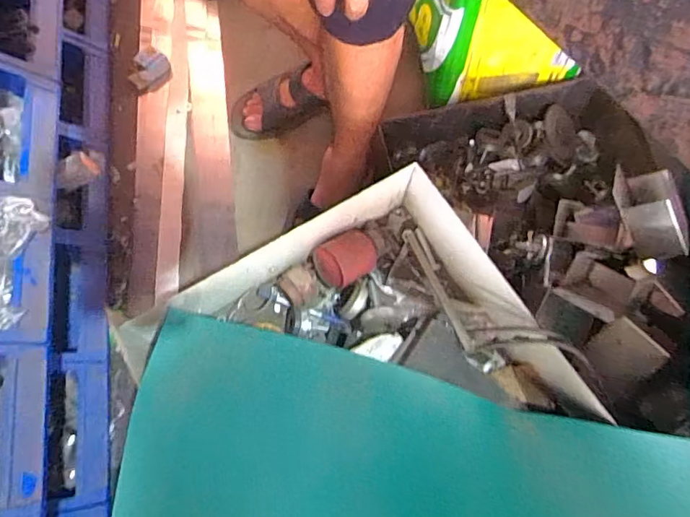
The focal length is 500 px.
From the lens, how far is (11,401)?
0.602 meters

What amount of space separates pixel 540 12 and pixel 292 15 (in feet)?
1.088

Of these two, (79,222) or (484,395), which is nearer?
(484,395)

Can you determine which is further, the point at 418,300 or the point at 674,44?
the point at 418,300

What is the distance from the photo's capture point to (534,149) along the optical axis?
90.4 centimetres

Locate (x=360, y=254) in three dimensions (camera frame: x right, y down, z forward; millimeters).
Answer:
(20, -5, 650)

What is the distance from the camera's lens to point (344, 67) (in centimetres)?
59.3

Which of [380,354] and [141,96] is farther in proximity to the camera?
[141,96]

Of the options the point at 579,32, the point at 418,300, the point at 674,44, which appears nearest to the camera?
the point at 674,44

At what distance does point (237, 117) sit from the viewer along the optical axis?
0.970 m

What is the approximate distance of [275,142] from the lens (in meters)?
0.960

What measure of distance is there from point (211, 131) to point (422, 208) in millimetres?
499

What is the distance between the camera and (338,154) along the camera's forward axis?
76.6 cm

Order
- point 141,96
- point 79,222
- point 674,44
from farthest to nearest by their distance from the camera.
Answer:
1. point 141,96
2. point 79,222
3. point 674,44

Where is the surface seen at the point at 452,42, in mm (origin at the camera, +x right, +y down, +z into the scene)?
(165, -333, 762)

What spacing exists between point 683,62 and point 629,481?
1.422ft

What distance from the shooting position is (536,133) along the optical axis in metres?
0.908

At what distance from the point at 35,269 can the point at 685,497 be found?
81.0 centimetres

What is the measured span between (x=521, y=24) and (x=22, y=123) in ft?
2.417

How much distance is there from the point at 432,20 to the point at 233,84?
1.383 feet

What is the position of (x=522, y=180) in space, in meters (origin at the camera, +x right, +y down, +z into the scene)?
(0.329, -0.145, 0.916)

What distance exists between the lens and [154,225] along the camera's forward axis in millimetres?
906

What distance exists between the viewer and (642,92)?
1.746ft
